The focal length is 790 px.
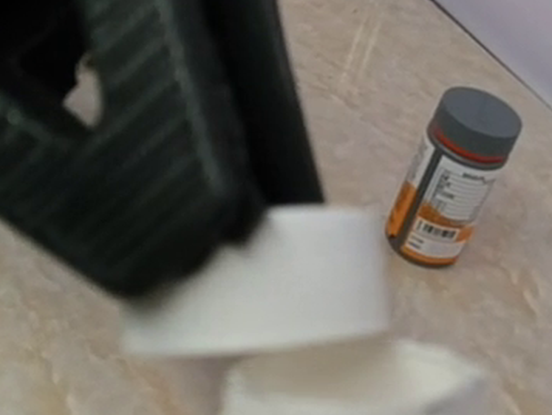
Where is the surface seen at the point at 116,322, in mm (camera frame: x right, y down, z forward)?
(-83, 60, 408)

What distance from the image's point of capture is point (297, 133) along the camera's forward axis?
0.101 meters

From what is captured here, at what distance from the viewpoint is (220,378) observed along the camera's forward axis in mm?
398

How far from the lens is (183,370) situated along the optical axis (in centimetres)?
39.6

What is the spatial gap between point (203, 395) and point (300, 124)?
1.005 feet

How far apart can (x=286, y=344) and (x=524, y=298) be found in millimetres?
465

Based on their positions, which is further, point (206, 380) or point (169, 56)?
point (206, 380)

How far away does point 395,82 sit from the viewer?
67.8 cm

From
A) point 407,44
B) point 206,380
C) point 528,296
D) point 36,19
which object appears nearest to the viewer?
point 36,19

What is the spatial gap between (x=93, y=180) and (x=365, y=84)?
0.604 metres

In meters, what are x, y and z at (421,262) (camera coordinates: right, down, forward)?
(0.093, 0.035, 0.498)

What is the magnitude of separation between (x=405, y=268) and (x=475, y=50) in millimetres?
361

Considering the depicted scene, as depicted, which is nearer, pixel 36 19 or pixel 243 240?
pixel 243 240

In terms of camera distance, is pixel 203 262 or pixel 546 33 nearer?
pixel 203 262

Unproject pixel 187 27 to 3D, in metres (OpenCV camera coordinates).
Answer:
(-0.008, -0.017, 0.074)

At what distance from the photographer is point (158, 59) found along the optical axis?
0.071 m

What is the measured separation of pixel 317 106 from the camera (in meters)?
0.618

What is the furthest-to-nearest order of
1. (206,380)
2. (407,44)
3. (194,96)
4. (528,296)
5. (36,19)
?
(407,44) → (528,296) → (206,380) → (36,19) → (194,96)

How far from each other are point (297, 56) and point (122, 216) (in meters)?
0.613

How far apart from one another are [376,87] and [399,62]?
63mm

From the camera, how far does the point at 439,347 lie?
1.480 feet

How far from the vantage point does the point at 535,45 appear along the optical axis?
0.773 meters

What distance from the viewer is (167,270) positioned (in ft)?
0.231
